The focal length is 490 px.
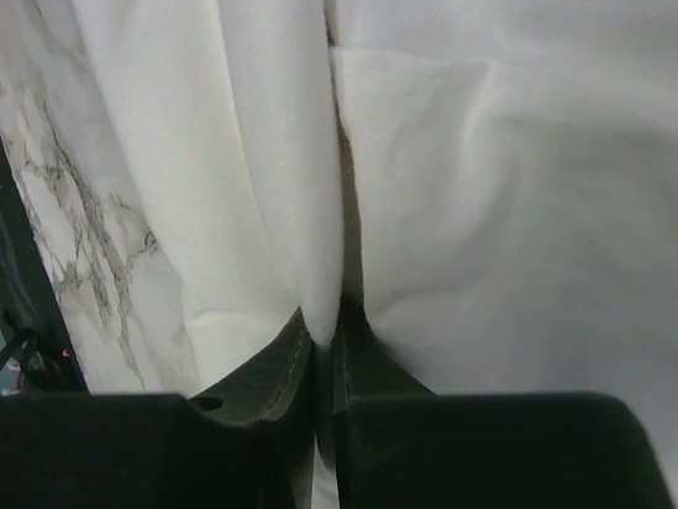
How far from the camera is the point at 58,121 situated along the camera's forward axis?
0.21 m

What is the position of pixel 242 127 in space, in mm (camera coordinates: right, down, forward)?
(-27, -36, 136)

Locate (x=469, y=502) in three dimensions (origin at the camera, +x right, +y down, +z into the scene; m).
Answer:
(0.008, 0.015, 0.030)

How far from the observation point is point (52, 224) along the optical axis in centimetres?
26.5

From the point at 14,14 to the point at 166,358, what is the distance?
167mm

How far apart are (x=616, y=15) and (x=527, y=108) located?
0.02m

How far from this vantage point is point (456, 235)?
109mm

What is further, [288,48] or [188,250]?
[188,250]

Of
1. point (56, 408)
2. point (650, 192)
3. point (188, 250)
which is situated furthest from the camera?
point (188, 250)

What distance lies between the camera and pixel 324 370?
0.09 m

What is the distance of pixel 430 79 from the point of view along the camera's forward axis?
0.327ft

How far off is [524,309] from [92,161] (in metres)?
0.19

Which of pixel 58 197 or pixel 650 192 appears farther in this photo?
pixel 58 197

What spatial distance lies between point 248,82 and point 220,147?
3.2cm

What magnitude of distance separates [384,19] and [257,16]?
33mm

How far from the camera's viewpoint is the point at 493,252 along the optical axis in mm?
106

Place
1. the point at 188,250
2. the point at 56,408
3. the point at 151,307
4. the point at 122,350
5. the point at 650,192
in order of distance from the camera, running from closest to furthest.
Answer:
the point at 56,408
the point at 650,192
the point at 188,250
the point at 151,307
the point at 122,350

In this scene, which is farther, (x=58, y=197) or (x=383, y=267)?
(x=58, y=197)

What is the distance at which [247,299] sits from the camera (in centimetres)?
16.5

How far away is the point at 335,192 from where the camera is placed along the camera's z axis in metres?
0.12

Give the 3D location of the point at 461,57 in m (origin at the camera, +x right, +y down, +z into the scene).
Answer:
(0.024, -0.039, 0.095)

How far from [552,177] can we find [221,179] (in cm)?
9.9

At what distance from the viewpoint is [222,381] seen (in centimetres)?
8.6
